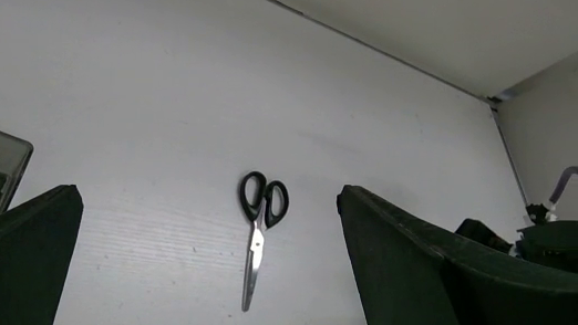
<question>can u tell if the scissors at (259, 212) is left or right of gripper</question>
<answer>right</answer>
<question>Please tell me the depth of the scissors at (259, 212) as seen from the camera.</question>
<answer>approx. 49.4 centimeters</answer>
